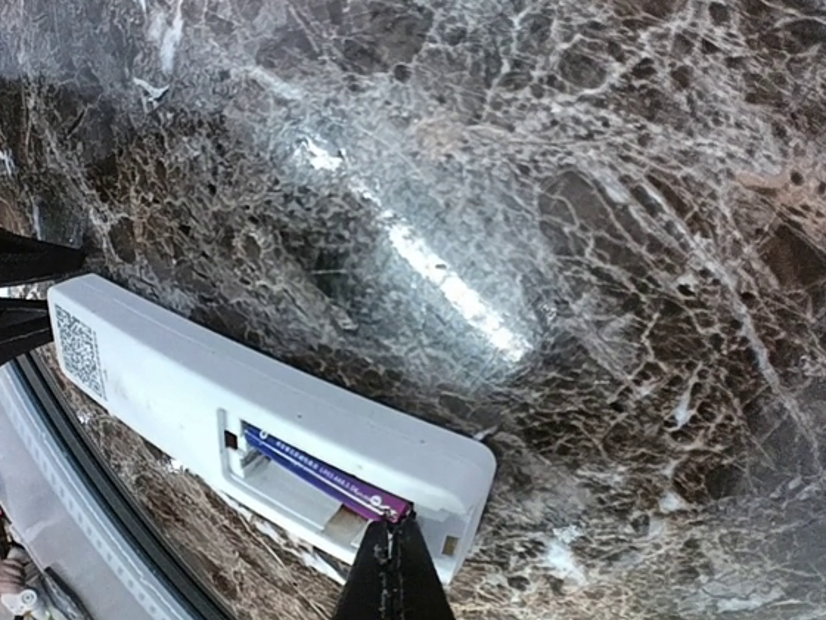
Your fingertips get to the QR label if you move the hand 10 centimetres left, 1 centimetre up and 6 centimetres forward.
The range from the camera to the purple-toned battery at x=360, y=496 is 10 centimetres.
